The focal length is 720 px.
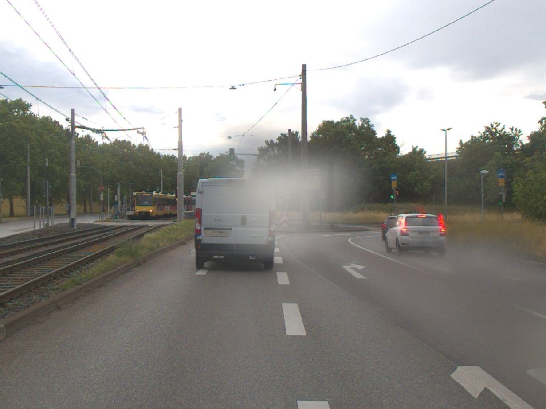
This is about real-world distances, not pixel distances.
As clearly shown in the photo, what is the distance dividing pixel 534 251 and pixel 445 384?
16239mm

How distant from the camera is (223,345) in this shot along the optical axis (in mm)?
8088

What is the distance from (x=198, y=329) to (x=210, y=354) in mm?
1598

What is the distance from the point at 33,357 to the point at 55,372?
2.53 feet

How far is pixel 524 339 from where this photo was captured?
887 cm

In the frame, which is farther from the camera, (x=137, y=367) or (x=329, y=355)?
(x=329, y=355)

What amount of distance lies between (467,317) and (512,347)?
6.75 feet

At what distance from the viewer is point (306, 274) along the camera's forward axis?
1753 centimetres

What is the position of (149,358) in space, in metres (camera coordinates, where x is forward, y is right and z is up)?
(7.30, -1.27, -1.51)

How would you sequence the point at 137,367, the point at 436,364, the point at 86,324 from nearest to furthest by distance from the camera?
the point at 137,367 → the point at 436,364 → the point at 86,324

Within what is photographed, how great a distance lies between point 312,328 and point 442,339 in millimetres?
1609

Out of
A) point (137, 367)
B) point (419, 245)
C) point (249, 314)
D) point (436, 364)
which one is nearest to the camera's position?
point (137, 367)

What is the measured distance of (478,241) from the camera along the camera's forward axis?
28.3m

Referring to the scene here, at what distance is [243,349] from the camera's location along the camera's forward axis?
785cm

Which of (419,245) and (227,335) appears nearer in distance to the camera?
(227,335)

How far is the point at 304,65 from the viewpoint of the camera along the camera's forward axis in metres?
54.3

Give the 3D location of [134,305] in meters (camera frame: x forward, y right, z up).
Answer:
(11.23, -2.20, -1.52)

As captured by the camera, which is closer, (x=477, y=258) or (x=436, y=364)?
(x=436, y=364)

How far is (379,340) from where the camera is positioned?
864cm

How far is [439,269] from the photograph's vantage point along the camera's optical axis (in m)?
19.7

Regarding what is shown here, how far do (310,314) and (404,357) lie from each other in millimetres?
3034

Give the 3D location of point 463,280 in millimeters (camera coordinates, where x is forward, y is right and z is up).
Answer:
(16519, 4322, -1649)

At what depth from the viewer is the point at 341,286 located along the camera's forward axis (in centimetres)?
1465
